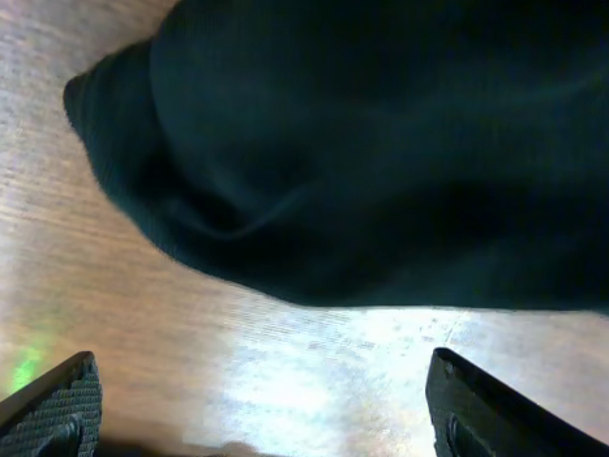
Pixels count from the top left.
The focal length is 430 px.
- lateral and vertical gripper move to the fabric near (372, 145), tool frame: right 2.3 cm, then up 4.7 cm
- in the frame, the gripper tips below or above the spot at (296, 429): above
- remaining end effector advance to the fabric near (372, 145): 1.8 cm
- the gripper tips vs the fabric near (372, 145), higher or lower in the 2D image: lower
